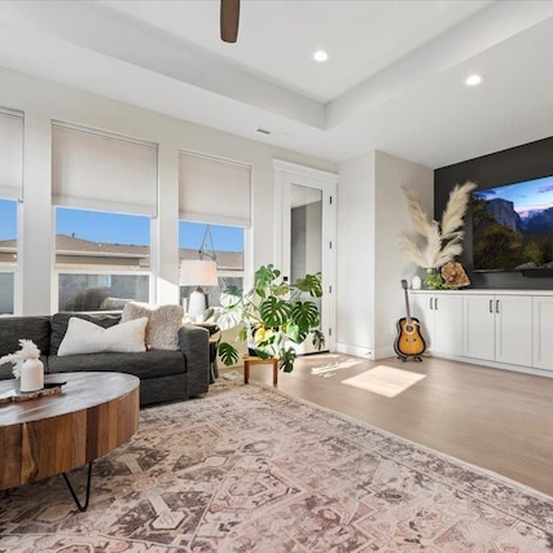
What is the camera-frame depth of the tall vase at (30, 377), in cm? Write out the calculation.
Edges: (31, 358), (31, 392)
Physical span across the line of sight ~ 17.0 cm
Apparent span = 392 - 358 = 34 px
Focal length ~ 370 px
Depth = focal length * physical span / apparent span = 370 * 17.0 / 34 = 185.0 cm
